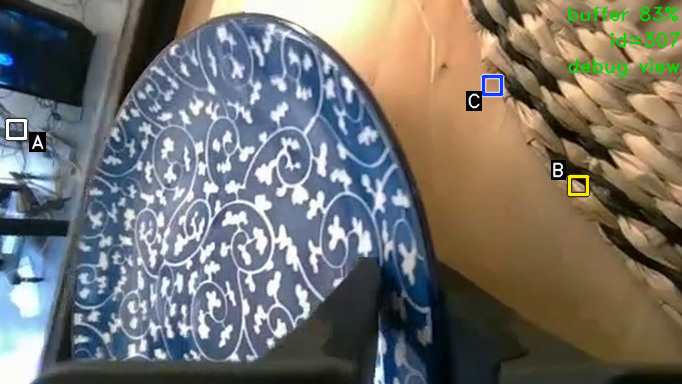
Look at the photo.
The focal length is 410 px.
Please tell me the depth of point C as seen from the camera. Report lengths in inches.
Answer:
Somewhere near 4.4 inches.
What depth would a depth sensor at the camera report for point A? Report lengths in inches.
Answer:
Depth: 87.8 inches.
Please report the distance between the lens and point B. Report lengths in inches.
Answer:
Its depth is about 3.6 inches.
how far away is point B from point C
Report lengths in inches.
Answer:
Straight line: 1.5 inches.
